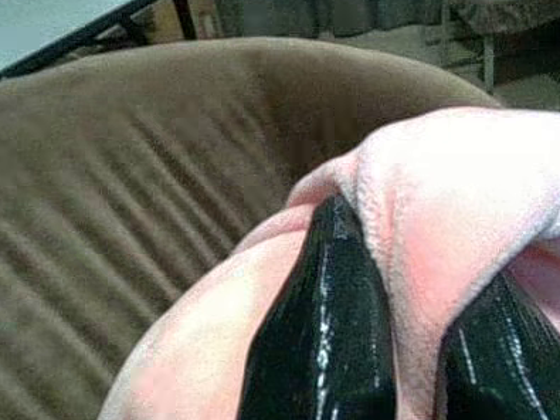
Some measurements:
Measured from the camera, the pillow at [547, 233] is 3 inches away.
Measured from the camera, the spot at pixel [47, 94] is 23 inches away.
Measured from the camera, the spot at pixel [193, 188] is 24 inches away.
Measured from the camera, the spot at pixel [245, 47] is 27 inches away.
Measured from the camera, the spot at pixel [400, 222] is 3 inches away.
